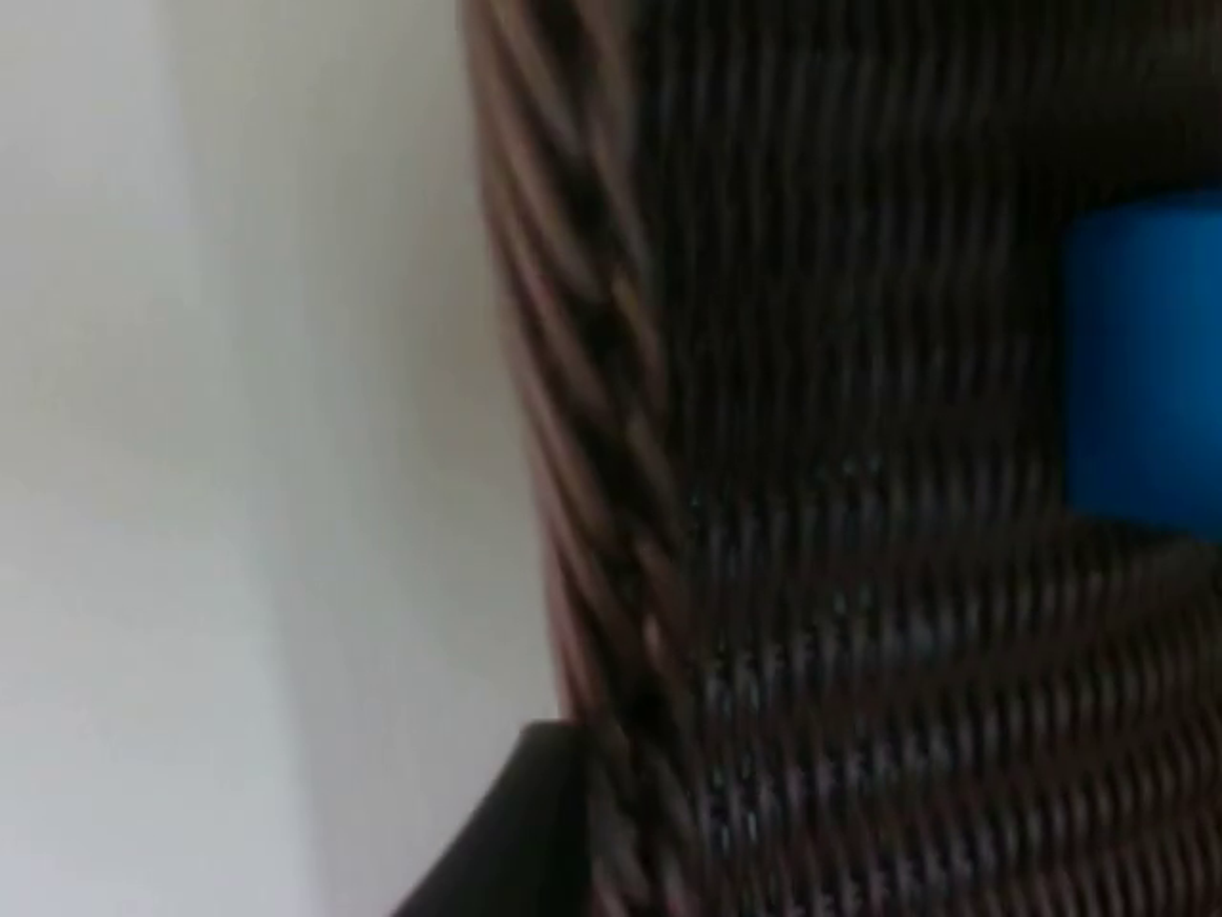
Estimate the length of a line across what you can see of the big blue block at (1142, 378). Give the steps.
Real size ≈ 5.1 cm
Edge pixels: (1142, 205), (1142, 522)
Size in the image = 522 - 205 = 317 px
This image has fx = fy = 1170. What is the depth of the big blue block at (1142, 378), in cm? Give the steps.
Depth = focal length * real size / size in the image = 1170 * 5.1 / 317 = 18.8 cm
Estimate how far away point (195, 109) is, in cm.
15.6
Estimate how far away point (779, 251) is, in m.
0.182
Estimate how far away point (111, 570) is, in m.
0.164
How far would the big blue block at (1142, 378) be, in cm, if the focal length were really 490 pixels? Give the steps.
Depth = focal length * real size / size in the image = 490 * 5.1 / 317 = 7.9 cm
